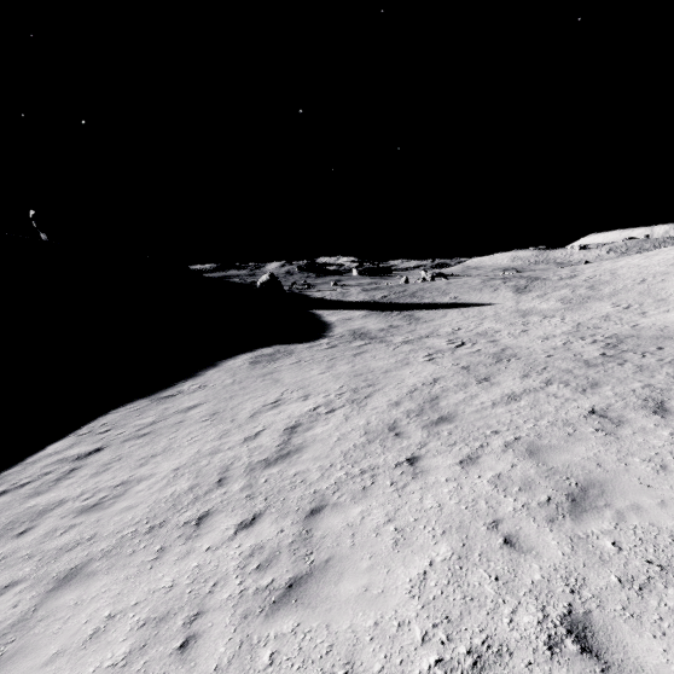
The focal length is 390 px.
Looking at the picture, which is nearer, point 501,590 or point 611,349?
point 501,590

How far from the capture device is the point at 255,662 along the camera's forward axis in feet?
13.0

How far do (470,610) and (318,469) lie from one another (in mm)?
4361

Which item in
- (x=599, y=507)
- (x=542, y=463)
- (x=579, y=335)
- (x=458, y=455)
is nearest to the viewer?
(x=599, y=507)

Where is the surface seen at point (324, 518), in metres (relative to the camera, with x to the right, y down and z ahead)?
(-0.22, 3.04, 6.28)

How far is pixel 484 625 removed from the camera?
3.90m

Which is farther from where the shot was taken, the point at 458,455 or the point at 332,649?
the point at 458,455

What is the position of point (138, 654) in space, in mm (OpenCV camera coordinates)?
(-2362, 3776, 4310)

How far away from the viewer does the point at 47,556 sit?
6636mm

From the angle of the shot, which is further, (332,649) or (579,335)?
(579,335)

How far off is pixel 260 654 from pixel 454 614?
2160mm

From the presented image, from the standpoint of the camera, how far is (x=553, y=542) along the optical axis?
191 inches

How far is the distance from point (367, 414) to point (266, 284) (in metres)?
56.2

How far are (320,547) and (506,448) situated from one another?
4094mm

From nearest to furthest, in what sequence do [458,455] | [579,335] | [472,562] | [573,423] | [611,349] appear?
[472,562], [458,455], [573,423], [611,349], [579,335]

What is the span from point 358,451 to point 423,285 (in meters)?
46.8

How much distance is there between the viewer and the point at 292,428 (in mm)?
10743

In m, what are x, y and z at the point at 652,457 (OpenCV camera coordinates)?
(5.06, 1.96, 6.41)

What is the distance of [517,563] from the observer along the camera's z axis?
181 inches

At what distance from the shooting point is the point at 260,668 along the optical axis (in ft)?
12.7

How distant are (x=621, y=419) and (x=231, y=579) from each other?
7.82 meters

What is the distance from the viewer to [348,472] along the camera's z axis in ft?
25.1

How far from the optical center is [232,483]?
26.6 feet
